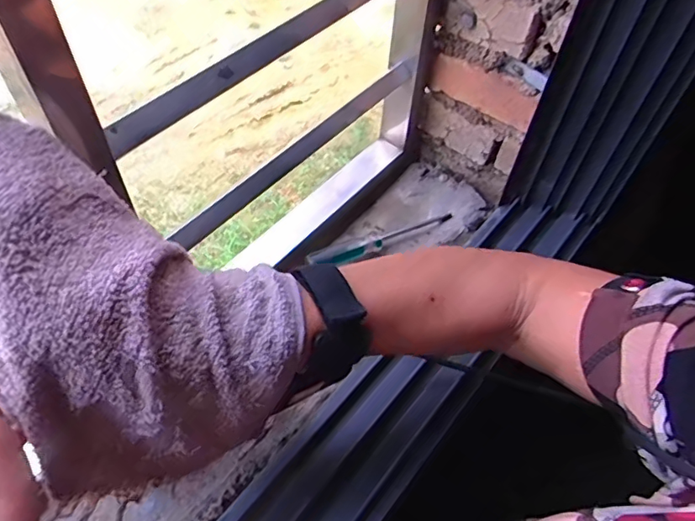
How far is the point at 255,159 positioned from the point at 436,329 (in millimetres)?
2170

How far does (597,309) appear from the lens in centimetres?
29.4

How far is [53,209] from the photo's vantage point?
22.6cm

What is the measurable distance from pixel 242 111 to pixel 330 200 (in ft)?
6.585

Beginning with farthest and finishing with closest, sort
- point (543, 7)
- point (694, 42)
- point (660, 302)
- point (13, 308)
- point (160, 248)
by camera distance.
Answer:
point (543, 7)
point (694, 42)
point (660, 302)
point (160, 248)
point (13, 308)

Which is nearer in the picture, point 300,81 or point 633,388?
point 633,388

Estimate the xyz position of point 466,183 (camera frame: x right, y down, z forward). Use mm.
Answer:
(143, -92, 649)

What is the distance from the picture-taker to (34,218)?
218mm

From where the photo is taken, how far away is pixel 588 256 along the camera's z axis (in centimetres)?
88.8

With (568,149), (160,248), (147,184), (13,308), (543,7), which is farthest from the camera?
(147,184)

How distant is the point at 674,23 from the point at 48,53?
413mm

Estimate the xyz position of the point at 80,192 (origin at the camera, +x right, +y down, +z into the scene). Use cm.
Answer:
(-12.2, -3.1, 24.3)

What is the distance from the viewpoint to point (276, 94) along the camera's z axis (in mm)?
2679

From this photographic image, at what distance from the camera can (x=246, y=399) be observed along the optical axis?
0.884ft

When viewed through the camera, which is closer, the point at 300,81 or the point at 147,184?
the point at 147,184

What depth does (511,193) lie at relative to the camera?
59.6cm

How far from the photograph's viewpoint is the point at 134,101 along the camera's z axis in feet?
8.452

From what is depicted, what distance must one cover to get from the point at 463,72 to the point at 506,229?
0.173m

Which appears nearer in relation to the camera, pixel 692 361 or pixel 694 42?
pixel 692 361

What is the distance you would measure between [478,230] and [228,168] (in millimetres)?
1887

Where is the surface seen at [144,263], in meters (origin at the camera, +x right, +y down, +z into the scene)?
(-0.091, 0.001, 0.238)

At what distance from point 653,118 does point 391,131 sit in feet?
0.899

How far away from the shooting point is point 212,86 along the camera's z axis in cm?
35.9
